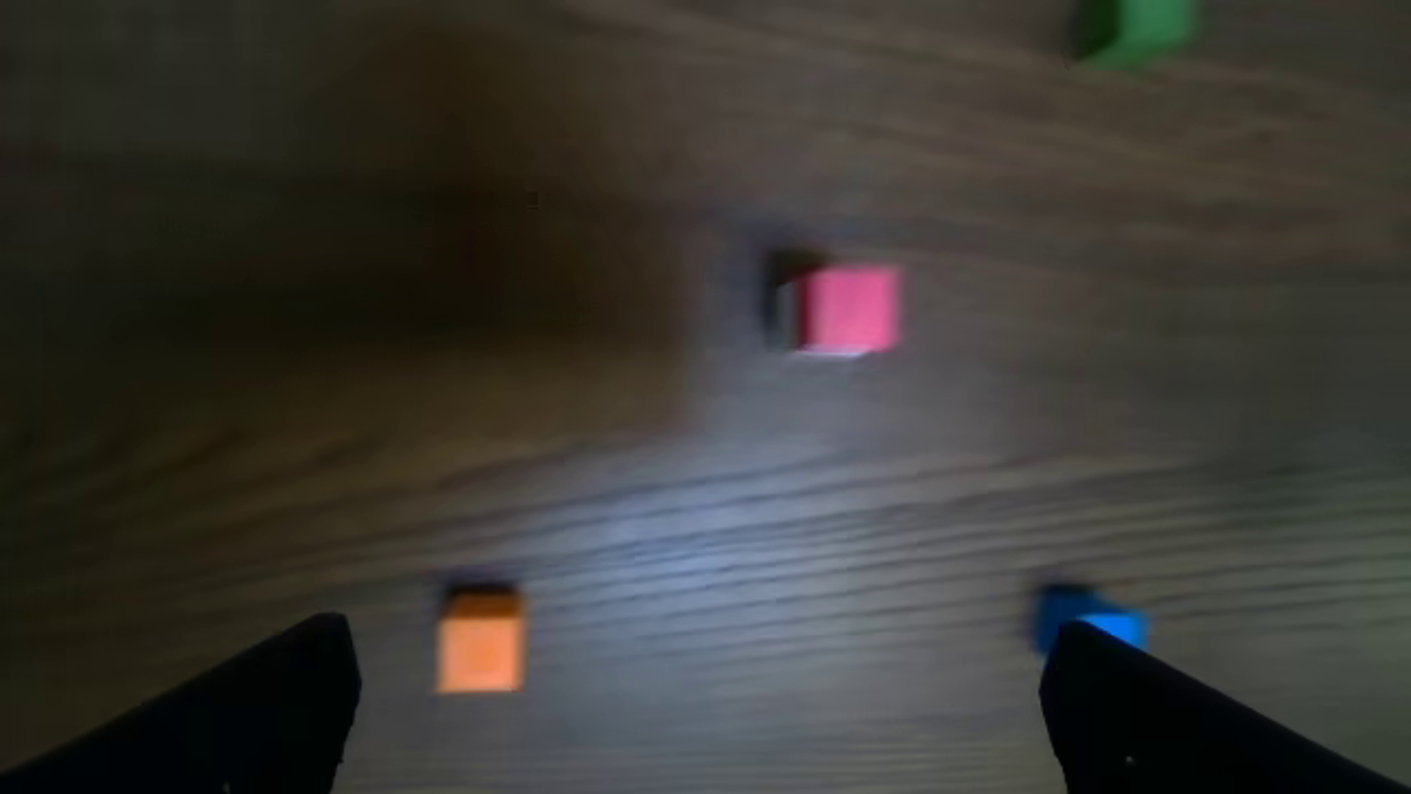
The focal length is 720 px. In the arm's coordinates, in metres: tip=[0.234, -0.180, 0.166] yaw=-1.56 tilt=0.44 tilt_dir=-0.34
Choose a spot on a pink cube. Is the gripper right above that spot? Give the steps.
Pink cube: at (849, 312)
Going straight down, the gripper lands at: (624, 470)
Offset right in the picture ≈ 0.073 m
Offset up in the picture ≈ 0.060 m
Picture right, in the arm's axes = (cos(yaw), sin(yaw)) = (cos(-1.56), sin(-1.56)) = (0.011, -1.000)
Picture up, in the arm's axes = (-sin(yaw), cos(yaw)) = (1.000, 0.011)
Move = offset right × picture right + offset up × picture up = 0.073 × (0.011, -1.000) + 0.060 × (1.000, 0.011) = (0.061, -0.072) m
New position = tip + move = (0.234, -0.180) + (0.061, -0.072) = (0.295, -0.252) m
Distance to move = √(0.061² + (-0.072)²) = 0.094 m
Lined up (within 0.02 m)? 0.094 ≥ 0.02, so no
